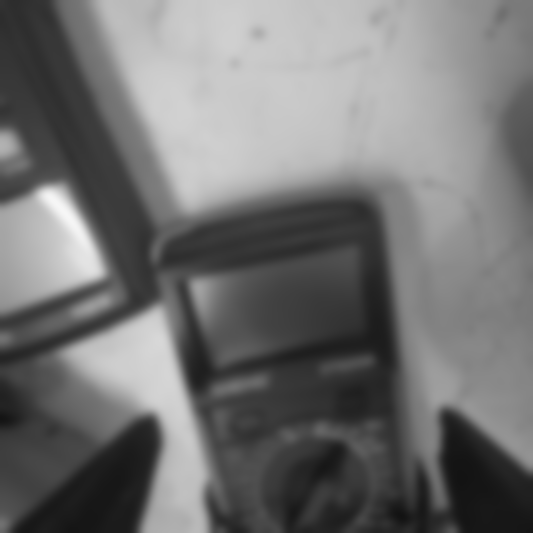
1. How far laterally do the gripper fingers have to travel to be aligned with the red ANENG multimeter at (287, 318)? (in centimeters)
0.3 cm to the left
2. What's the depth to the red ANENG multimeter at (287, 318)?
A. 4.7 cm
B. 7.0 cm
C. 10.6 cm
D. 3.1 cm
C
